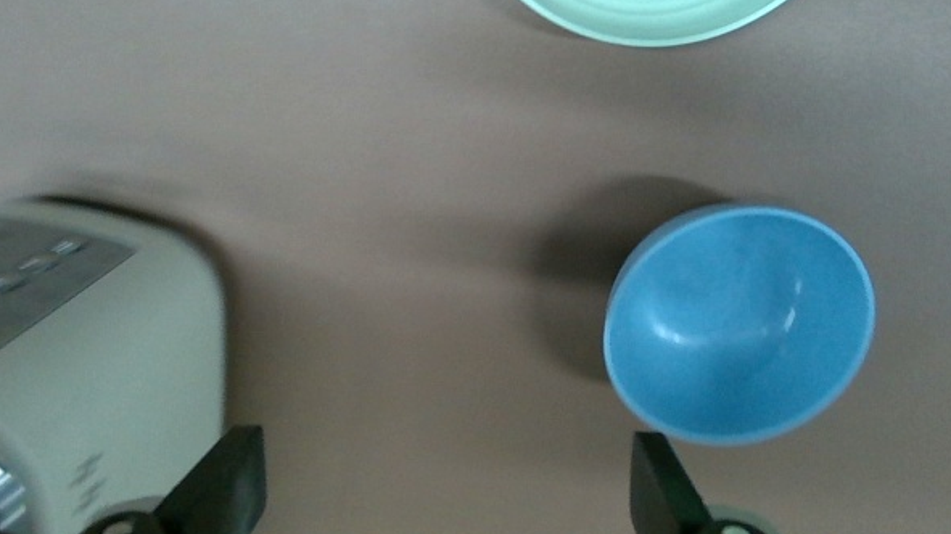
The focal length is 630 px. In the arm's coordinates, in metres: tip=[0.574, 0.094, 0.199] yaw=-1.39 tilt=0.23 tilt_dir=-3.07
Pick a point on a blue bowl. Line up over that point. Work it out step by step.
Blue bowl: at (742, 306)
Where the gripper would land: (477, 229)
Error right in the image ~ 0.153 m
Error up in the image ~ -0.049 m
Image right, in the arm's axes = (cos(yaw), sin(yaw)) = (cos(-1.39), sin(-1.39)) = (0.180, -0.984)
Image up, in the arm's axes = (-sin(yaw), cos(yaw)) = (0.984, 0.180)
Move = error right * image right + error up * image up = 0.153 * (0.180, -0.984) + (-0.049) * (0.984, 0.180) = (-0.021, -0.159) m
Goal = tip + move = (0.574, 0.094) + (-0.021, -0.159) = (0.553, -0.065) m
Distance to move = sqrt((-0.021)**2 + (-0.159)**2) = 0.160 m
Already lined up (within 0.02 m)? 0.160 >= 0.02, so no
